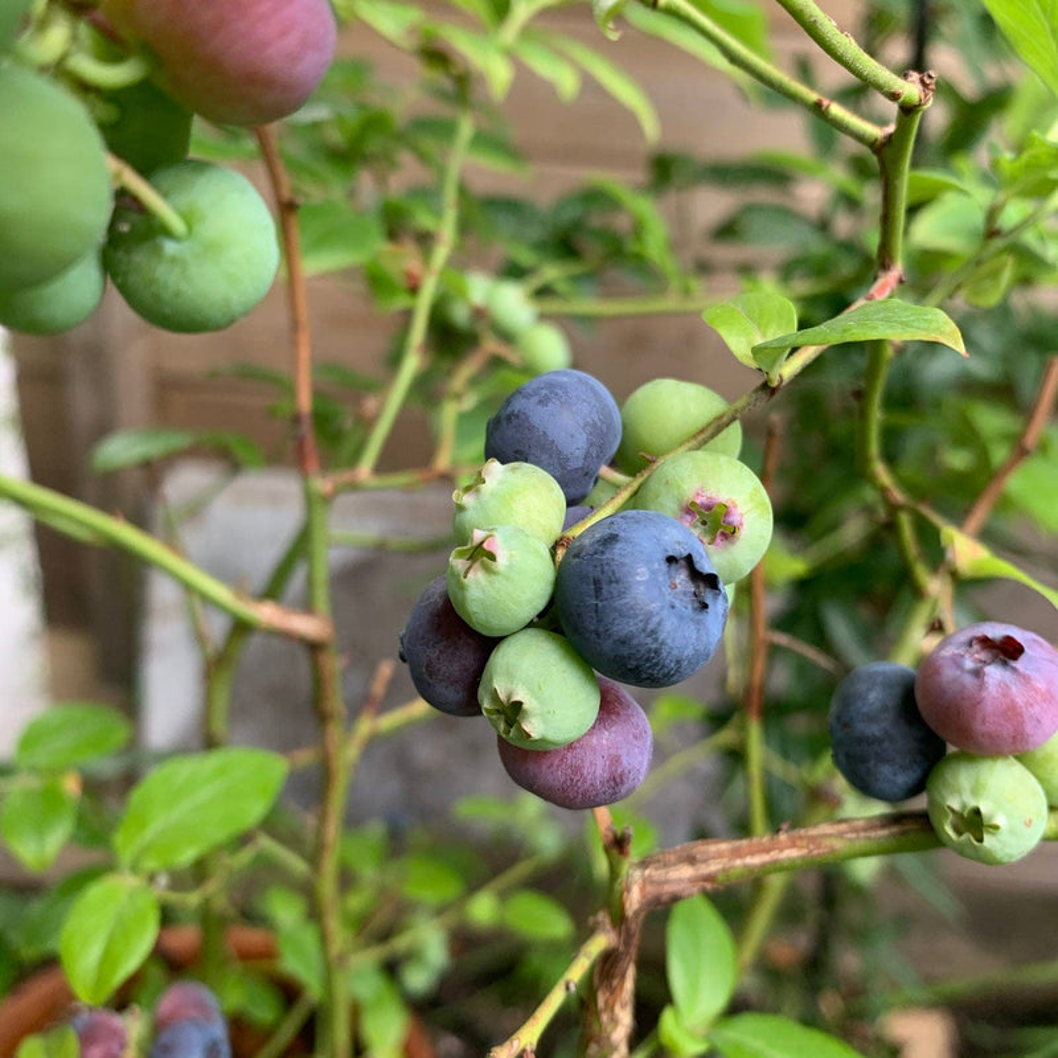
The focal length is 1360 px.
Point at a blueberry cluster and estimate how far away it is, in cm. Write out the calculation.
Pixel: (587, 590)
Endpoints: (512, 776), (663, 380)
Apparent span = sqrt((663 - 512)**2 + (776 - 380)**2) = 424 px
Actual span ~ 3.6 cm
Distance from the camera = focal length * actual span / apparent span = 1360 * 3.6 / 424 = 11.5 cm
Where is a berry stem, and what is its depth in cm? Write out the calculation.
Pixel: (423, 295)
Endpoints: (368, 475), (468, 102)
Apparent span = sqrt((468 - 368)**2 + (475 - 102)**2) = 386 px
Actual span ~ 5.9 cm
Distance from the camera = focal length * actual span / apparent span = 1360 * 5.9 / 386 = 20.8 cm
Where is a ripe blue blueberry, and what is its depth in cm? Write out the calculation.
Pixel: (640, 599)
Endpoints: (590, 525), (691, 673)
Apparent span = sqrt((691 - 590)**2 + (673 - 525)**2) = 179 px
Actual span ~ 1.4 cm
Distance from the camera = focal length * actual span / apparent span = 1360 * 1.4 / 179 = 10.6 cm
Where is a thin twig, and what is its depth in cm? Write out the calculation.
Pixel: (294, 298)
Endpoints: (270, 126), (312, 472)
Apparent span = sqrt((312 - 270)**2 + (472 - 126)**2) = 349 px
Actual span ~ 4.8 cm
Distance from the camera = focal length * actual span / apparent span = 1360 * 4.8 / 349 = 18.7 cm
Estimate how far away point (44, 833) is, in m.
0.213
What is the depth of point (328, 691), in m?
0.204
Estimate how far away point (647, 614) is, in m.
0.108
